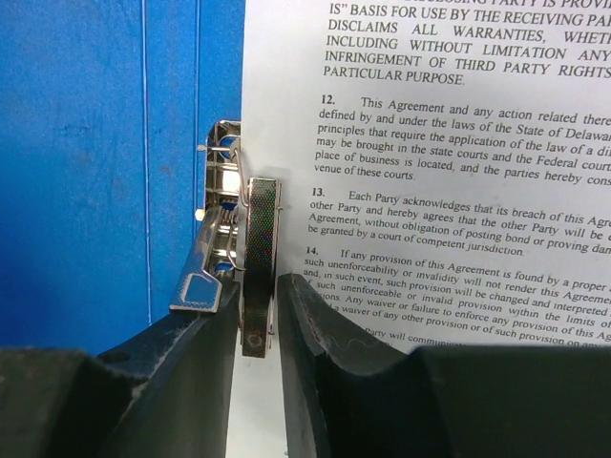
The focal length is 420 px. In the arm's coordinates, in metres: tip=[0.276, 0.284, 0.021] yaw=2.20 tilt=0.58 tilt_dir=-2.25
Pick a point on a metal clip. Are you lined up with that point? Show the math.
Metal clip: at (258, 239)
Spot straight below the gripper: (256, 276)
Offset right in the picture ≈ 0.001 m
Offset up in the picture ≈ 0.014 m
Picture right, in the arm's axes = (cos(yaw), sin(yaw)) = (cos(2.20), sin(2.20)) = (-0.589, 0.808)
Picture up, in the arm's axes = (-sin(yaw), cos(yaw)) = (-0.808, -0.589)
Move = offset right * picture right + offset up * picture up = 0.001 * (-0.589, 0.808) + 0.014 * (-0.808, -0.589) = (-0.012, -0.007) m
Goal = tip + move = (0.276, 0.284) + (-0.012, -0.007) = (0.264, 0.277) m
Distance to move = sqrt((-0.012)^2 + (-0.007)^2) = 0.014 m
Lined up (within 0.02 m)? 0.014 < 0.02, so yes
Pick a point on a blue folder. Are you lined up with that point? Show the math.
Blue folder: at (6, 142)
Spot straight below the gripper: (256, 276)
Offset right in the picture ≈ -0.102 m
Offset up in the picture ≈ 0.046 m
Picture right, in the arm's axes = (cos(yaw), sin(yaw)) = (cos(2.20), sin(2.20)) = (-0.589, 0.808)
Picture up, in the arm's axes = (-sin(yaw), cos(yaw)) = (-0.808, -0.589)
Move = offset right * picture right + offset up * picture up = -0.102 * (-0.589, 0.808) + 0.046 * (-0.808, -0.589) = (0.023, -0.110) m
Goal = tip + move = (0.276, 0.284) + (0.023, -0.110) = (0.299, 0.174) m
Distance to move = sqrt(0.023^2 + (-0.110)^2) = 0.112 m
Lined up (within 0.02 m)? 0.112 >= 0.02, so no
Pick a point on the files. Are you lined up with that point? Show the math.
Files: at (483, 142)
Spot straight below the gripper: (256, 276)
Offset right in the picture ≈ 0.072 m
Offset up in the picture ≈ 0.049 m
Picture right, in the arm's axes = (cos(yaw), sin(yaw)) = (cos(2.20), sin(2.20)) = (-0.589, 0.808)
Picture up, in the arm's axes = (-sin(yaw), cos(yaw)) = (-0.808, -0.589)
Move = offset right * picture right + offset up * picture up = 0.072 * (-0.589, 0.808) + 0.049 * (-0.808, -0.589) = (-0.082, 0.029) m
Goal = tip + move = (0.276, 0.284) + (-0.082, 0.029) = (0.194, 0.313) m
Distance to move = sqrt((-0.082)^2 + 0.029^2) = 0.087 m
Lined up (within 0.02 m)? 0.087 >= 0.02, so no
